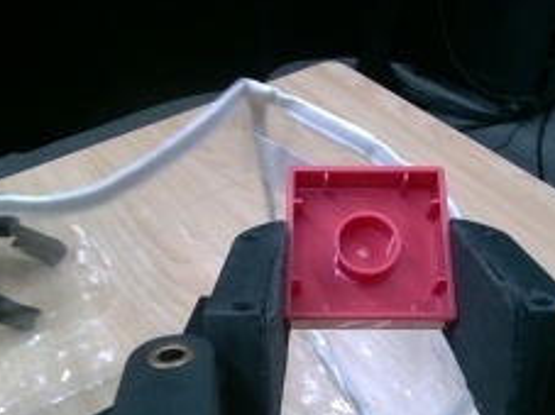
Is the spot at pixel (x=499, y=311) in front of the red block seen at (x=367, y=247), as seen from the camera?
Yes
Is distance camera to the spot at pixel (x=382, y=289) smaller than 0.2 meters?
Yes
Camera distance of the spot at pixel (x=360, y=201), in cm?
Approx. 11.0 centimeters
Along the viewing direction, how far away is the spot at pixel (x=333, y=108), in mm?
Approx. 647 millimeters
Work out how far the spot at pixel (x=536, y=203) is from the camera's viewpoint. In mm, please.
Approx. 502 millimeters
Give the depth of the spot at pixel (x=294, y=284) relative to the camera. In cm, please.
Approx. 9.6 centimeters
